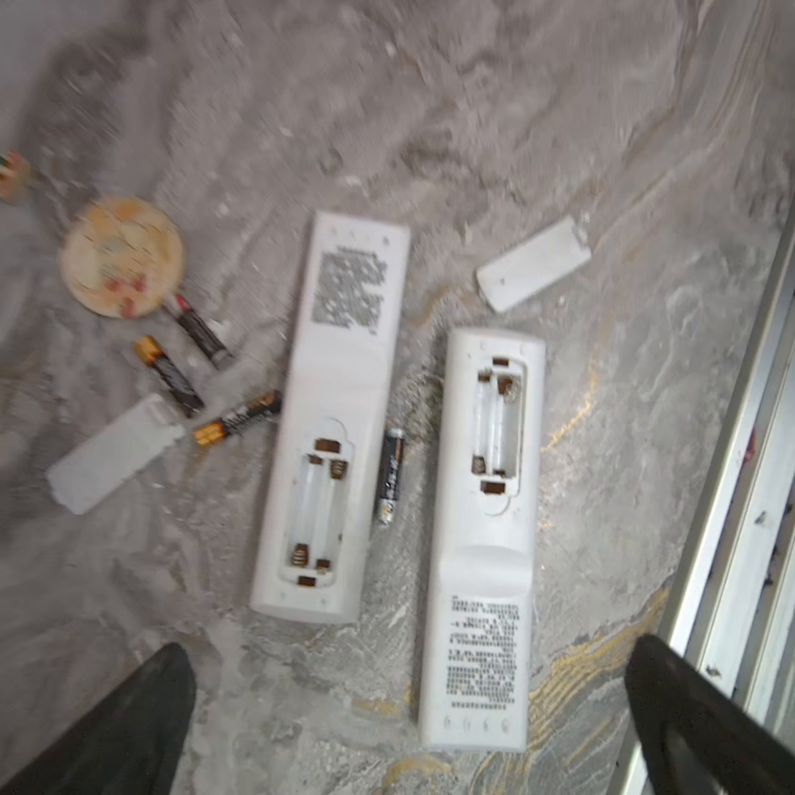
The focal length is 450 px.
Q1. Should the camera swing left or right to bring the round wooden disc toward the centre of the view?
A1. Left.

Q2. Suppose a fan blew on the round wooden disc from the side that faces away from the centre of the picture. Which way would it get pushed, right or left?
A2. Right.

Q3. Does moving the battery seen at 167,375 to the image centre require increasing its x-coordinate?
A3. Yes.

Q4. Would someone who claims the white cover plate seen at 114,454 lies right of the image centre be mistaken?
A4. Yes.

